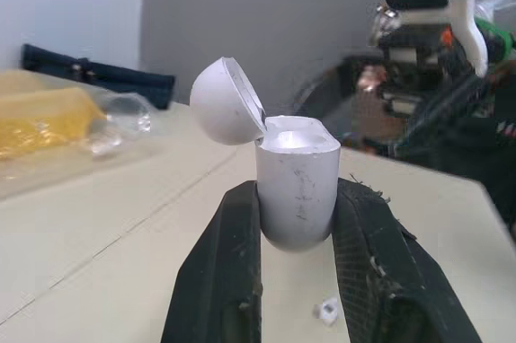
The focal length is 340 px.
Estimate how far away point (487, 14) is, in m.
0.241
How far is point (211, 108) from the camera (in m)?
0.084
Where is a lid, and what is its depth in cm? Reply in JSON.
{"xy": [226, 106], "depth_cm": 8.4}
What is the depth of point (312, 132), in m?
0.082
